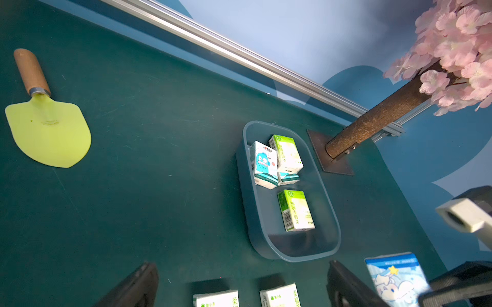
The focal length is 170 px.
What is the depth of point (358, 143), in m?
0.476
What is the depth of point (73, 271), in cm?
17.8
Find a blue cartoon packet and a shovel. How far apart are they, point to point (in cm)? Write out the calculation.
Blue cartoon packet: at (395, 271), depth ≈ 20.5 cm
Shovel: at (48, 125), depth ≈ 22.5 cm
Offset across the image ≈ 46.9 cm
Depth offset = 22.5 - 20.5 = 2.0 cm
Distance = sqrt(offset across the image^2 + depth offset^2) = sqrt(46.9^2 + 2.0^2) = 46.9 cm
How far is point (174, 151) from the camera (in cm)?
29.2
